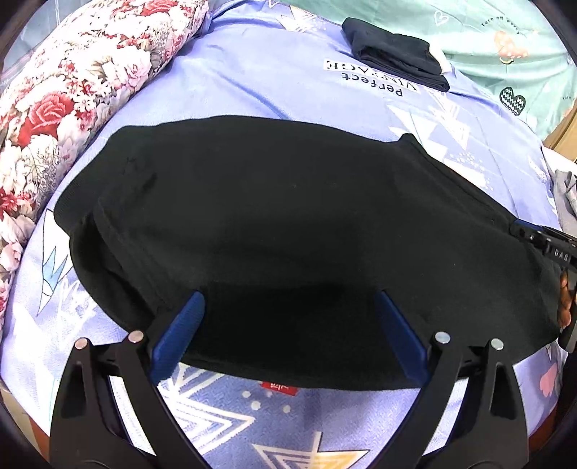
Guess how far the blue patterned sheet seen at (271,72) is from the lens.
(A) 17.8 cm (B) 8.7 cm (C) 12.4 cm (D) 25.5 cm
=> D
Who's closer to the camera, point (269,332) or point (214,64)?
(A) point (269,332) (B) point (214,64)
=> A
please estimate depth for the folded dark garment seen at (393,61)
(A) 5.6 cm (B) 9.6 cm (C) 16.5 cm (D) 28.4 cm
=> D
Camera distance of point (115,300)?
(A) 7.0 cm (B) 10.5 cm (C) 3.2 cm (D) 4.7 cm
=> B
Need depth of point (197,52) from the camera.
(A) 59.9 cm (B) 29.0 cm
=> B
